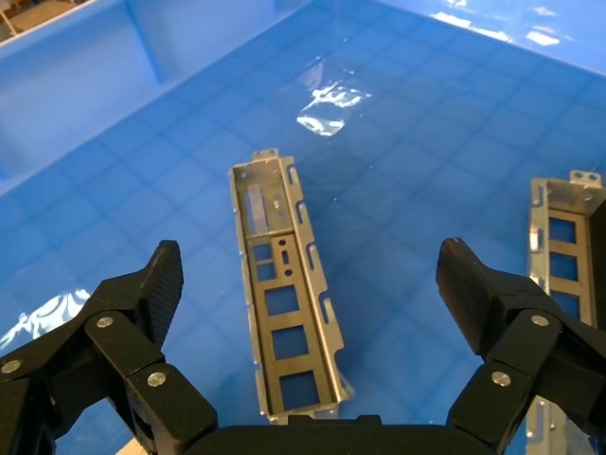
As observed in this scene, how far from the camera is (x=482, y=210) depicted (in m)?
0.238

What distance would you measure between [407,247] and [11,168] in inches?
10.59

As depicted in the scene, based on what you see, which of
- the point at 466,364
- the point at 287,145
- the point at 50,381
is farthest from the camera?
the point at 287,145

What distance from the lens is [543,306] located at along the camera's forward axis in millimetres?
117

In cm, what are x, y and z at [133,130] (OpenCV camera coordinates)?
(-12.8, -7.3, 30.5)

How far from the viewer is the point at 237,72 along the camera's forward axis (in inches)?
13.36

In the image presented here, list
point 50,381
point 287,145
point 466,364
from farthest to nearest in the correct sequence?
point 287,145 → point 466,364 → point 50,381

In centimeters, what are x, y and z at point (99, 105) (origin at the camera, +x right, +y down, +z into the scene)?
(-15.1, -9.1, 29.9)

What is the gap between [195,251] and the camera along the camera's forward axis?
0.239m

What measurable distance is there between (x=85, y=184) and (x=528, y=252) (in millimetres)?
274

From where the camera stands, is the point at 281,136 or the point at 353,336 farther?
the point at 281,136

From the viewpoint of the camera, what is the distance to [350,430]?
7.0 centimetres

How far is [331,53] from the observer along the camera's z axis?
1.136 ft

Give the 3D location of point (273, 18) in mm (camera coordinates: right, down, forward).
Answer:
(-28, -192, 379)

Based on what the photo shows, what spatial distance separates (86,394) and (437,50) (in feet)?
1.108

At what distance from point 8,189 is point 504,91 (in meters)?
0.356

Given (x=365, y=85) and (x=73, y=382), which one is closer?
(x=73, y=382)

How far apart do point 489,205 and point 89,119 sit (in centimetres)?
27.9

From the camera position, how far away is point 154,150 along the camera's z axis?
29.1cm

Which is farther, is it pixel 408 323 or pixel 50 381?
pixel 408 323

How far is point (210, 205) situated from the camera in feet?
0.848

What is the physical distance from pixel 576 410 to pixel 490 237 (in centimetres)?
13.5

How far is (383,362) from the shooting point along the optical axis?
0.193m
